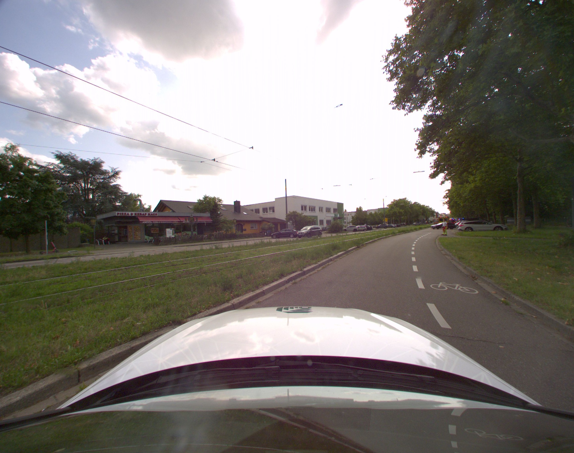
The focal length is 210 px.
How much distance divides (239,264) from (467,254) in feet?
30.8

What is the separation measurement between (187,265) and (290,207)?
45.5 meters

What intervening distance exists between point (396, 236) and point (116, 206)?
54359 millimetres

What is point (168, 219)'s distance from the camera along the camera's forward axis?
2873 cm

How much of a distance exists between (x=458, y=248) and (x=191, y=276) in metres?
12.2

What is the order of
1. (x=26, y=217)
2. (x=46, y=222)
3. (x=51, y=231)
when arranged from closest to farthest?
(x=46, y=222) < (x=26, y=217) < (x=51, y=231)

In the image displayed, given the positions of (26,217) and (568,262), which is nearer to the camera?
(568,262)

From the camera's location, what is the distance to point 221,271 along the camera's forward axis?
24.2 feet

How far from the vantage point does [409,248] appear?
12.2 meters

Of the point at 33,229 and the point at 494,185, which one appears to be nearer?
the point at 33,229

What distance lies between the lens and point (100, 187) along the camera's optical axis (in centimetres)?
4477

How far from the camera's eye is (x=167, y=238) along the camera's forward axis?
83.7 ft

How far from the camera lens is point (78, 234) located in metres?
24.4

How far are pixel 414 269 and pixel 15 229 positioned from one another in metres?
29.1

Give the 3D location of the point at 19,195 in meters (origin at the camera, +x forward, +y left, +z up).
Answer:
(17.85, 22.56, 2.43)

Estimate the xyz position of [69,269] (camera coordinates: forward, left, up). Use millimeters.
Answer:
(8686, 8956, -1757)

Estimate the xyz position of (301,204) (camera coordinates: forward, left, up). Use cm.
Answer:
(5569, -262, 534)

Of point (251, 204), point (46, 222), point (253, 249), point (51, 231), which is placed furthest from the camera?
point (251, 204)

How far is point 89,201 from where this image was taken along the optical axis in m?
48.8

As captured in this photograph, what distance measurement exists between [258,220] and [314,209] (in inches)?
823

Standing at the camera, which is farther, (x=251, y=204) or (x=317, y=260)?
(x=251, y=204)

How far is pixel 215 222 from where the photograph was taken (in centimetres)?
3485

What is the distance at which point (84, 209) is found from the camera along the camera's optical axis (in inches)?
1781
